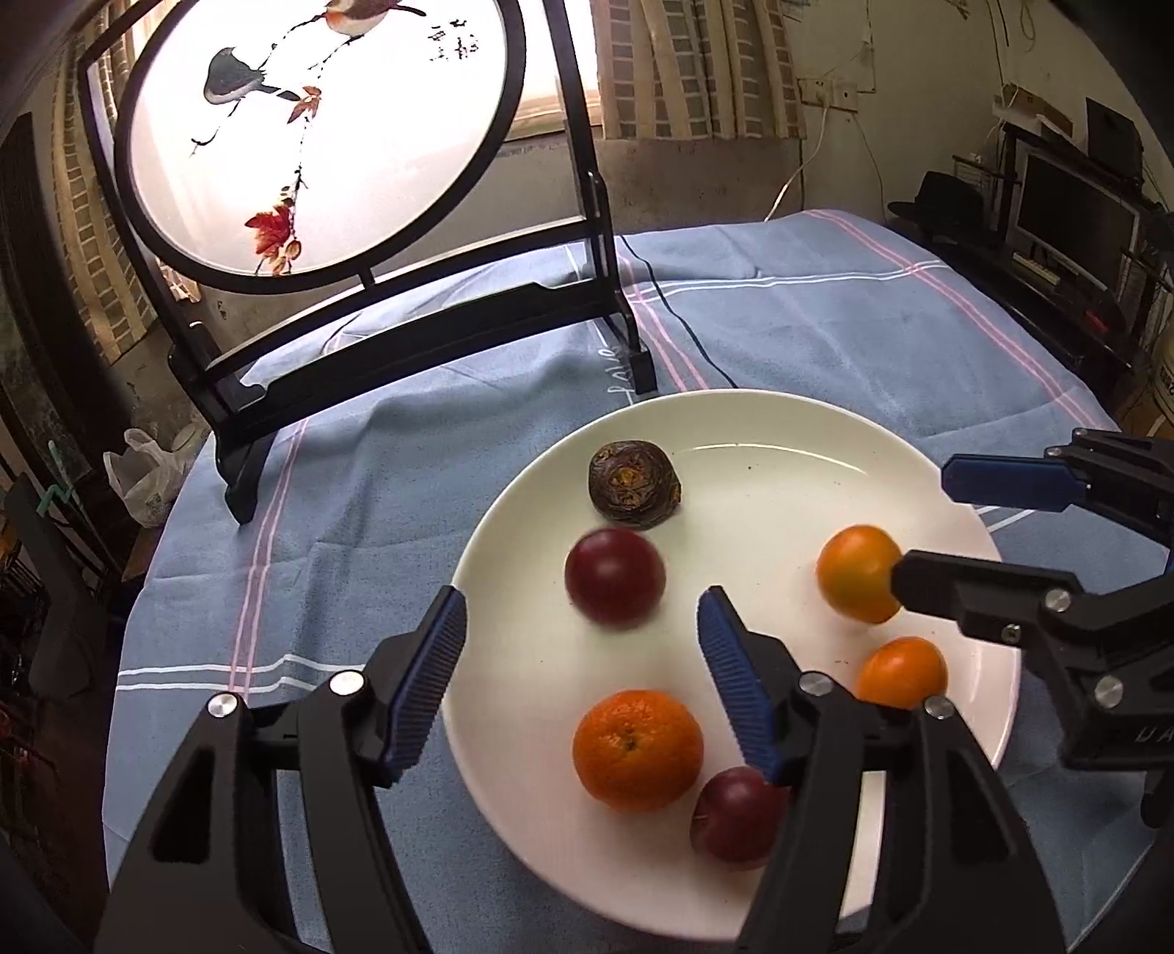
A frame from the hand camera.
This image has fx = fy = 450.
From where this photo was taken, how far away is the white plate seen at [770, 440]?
23.4 cm

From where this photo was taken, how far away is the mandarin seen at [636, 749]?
12.3 cm

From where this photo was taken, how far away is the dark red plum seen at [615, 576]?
17.4 cm

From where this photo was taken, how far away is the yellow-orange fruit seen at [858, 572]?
14.4 cm

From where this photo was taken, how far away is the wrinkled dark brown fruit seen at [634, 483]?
21.2 cm

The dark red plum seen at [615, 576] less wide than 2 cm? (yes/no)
no

